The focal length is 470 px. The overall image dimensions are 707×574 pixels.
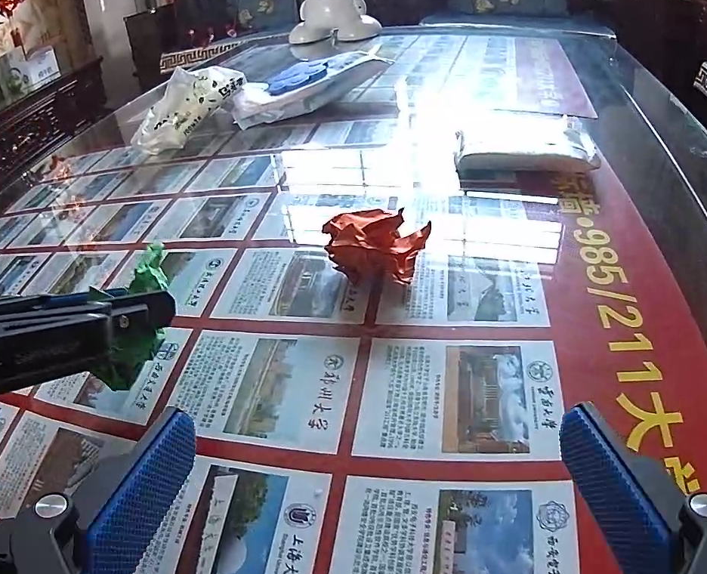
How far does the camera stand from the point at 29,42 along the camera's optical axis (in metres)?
1.745

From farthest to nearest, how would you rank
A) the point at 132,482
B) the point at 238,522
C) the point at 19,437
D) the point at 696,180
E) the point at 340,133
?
the point at 340,133
the point at 696,180
the point at 19,437
the point at 238,522
the point at 132,482

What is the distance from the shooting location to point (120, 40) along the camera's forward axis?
1973 millimetres

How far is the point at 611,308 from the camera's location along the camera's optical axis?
0.789ft

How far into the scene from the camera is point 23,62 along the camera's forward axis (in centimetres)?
154.3

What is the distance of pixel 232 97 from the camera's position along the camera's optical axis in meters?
0.526

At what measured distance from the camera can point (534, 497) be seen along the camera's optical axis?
16.8 cm

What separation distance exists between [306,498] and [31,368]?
122 millimetres

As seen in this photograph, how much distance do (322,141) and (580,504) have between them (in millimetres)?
414

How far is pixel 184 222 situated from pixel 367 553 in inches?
12.17

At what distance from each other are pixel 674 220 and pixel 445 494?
280mm

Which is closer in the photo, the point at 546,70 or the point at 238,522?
the point at 238,522

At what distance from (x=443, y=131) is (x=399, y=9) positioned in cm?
138.9

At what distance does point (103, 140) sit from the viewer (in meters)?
0.629

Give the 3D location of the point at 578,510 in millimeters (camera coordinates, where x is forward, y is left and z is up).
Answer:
(158, -91, -93)

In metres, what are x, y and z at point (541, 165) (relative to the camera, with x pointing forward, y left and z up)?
(0.357, -0.157, 0.102)

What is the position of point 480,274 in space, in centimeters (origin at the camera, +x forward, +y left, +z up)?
(27.8, -7.8, 0.8)

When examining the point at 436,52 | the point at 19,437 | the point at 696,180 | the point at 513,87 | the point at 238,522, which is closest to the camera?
the point at 238,522

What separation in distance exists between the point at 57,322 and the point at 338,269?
0.174 m

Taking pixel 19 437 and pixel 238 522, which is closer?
pixel 238 522

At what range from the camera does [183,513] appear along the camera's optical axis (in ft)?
0.597

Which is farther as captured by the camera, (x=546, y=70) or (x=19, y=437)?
(x=546, y=70)

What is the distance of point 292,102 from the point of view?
0.518 metres
